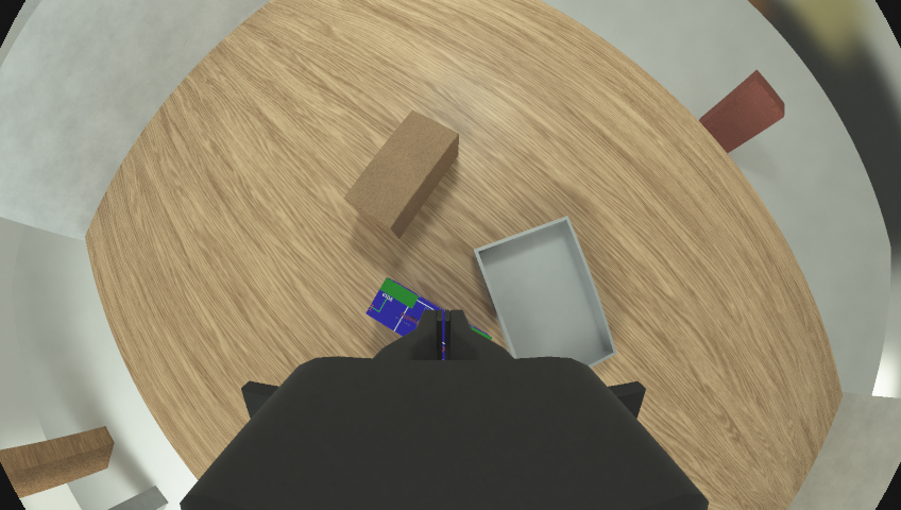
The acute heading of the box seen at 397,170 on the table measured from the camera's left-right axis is 57 degrees.
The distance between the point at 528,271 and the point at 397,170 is 17 cm.
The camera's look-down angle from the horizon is 81 degrees.
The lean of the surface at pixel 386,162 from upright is 90 degrees.
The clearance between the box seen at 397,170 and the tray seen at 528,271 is 7 cm.
